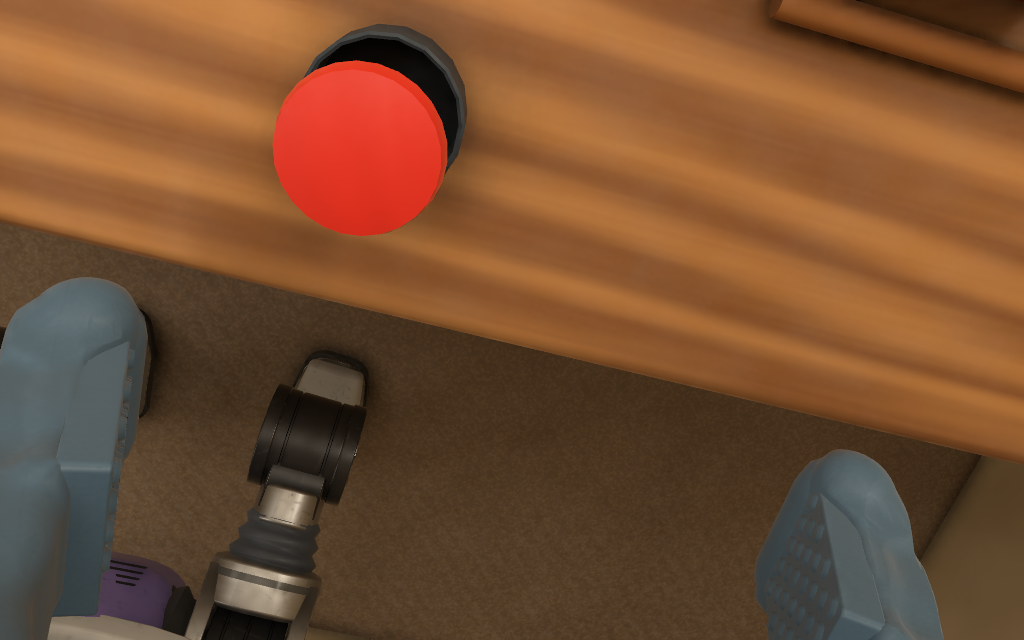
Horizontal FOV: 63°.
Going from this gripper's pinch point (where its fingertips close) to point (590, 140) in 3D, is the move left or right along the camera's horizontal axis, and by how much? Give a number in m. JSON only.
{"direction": "right", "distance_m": 0.047}

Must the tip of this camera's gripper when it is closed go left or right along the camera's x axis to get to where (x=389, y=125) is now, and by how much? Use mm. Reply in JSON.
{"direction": "left", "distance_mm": 41}

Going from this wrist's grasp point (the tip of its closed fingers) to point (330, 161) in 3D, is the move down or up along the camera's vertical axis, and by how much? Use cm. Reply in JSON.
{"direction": "up", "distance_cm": 8.1}

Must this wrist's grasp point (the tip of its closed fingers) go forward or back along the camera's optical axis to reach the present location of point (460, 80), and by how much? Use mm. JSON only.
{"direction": "forward", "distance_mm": 284}

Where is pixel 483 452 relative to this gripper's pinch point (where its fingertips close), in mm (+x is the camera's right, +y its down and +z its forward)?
(-42, 201, 1270)

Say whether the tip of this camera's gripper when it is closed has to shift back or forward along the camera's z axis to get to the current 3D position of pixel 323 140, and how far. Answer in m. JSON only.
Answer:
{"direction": "forward", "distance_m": 0.190}

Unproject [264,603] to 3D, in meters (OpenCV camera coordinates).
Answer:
(-0.267, 0.306, 0.907)

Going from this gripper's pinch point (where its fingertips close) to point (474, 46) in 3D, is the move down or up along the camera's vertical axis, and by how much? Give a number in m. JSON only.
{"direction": "up", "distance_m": 0.156}

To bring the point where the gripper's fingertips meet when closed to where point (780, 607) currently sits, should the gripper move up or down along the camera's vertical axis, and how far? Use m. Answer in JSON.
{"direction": "down", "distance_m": 0.023}

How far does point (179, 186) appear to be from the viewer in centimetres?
44.6

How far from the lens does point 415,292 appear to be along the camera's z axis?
1.555 ft

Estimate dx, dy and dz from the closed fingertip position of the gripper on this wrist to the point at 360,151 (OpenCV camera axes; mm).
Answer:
(-53, -85, 192)

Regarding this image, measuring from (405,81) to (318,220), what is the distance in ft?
0.22

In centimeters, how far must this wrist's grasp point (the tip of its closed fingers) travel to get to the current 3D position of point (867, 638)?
6.1

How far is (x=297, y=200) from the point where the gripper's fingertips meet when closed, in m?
0.23

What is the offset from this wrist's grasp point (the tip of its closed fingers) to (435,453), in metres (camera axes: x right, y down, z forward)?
(-0.122, 0.203, 1.269)

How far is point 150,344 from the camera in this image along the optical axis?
4.241 feet

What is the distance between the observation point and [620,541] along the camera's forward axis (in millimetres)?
1486

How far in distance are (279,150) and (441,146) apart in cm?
6.3

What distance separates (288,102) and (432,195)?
0.214 feet
